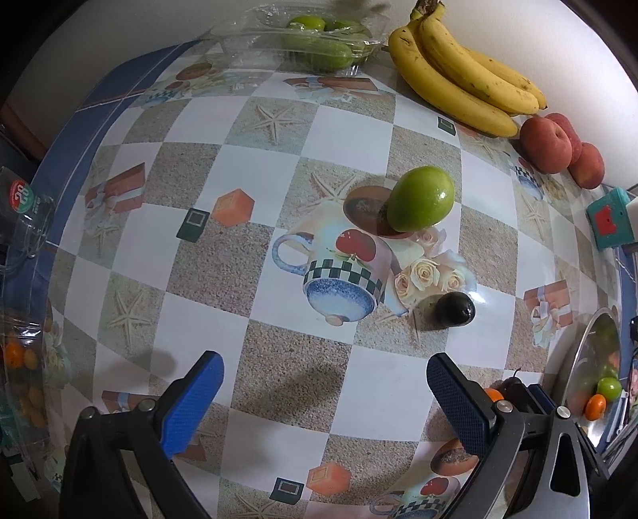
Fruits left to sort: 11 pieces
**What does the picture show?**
A gripper with blue pads reaches over a table with a checkered, cup-patterned cover and various fruits around it.

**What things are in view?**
Bananas, reddish round fruits, green fruits, a dark oval fruit, small orange fruits, plastic containers, a metal bowl and a gripper are in view on or around a table.

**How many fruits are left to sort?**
11 pieces

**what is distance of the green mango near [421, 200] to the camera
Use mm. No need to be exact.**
roughly 135 mm

